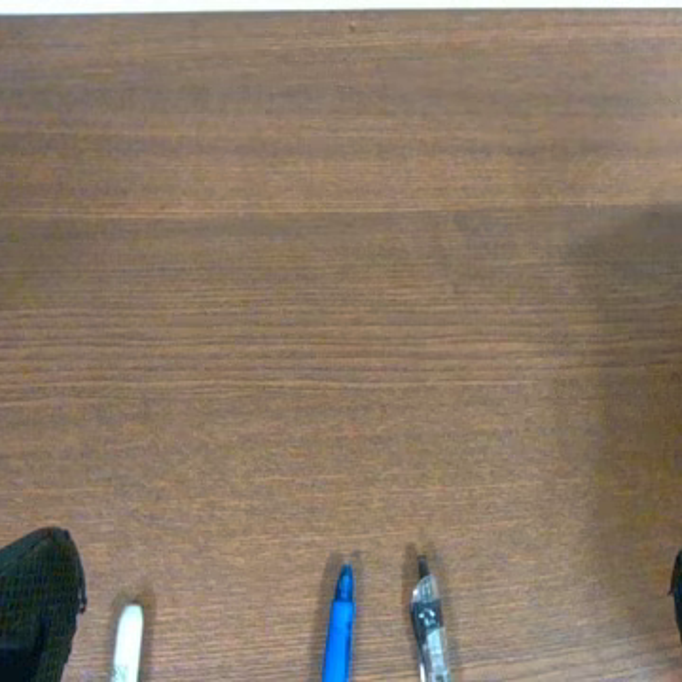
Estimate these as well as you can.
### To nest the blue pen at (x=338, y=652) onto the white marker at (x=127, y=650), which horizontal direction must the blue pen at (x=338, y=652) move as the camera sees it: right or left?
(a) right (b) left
b

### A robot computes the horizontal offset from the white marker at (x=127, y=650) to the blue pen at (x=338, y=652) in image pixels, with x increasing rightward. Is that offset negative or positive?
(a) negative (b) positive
b

